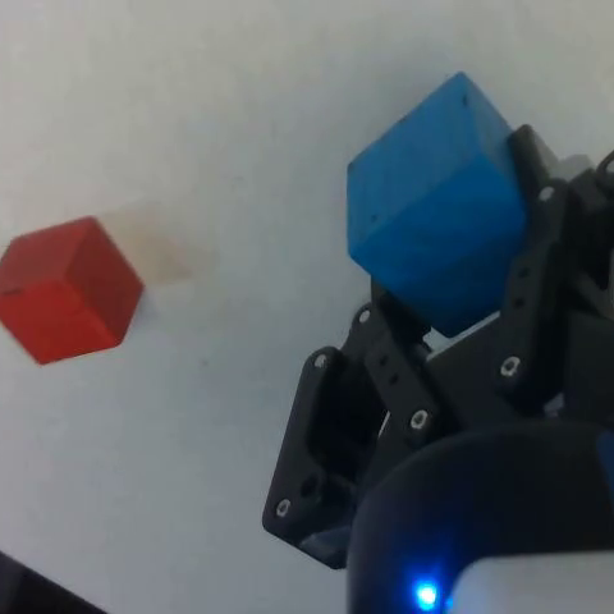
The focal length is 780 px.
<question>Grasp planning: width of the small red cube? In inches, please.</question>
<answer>Approx. 2.7 in.</answer>
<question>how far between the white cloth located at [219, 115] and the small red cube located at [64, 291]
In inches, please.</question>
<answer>Approx. 4.4 in.</answer>
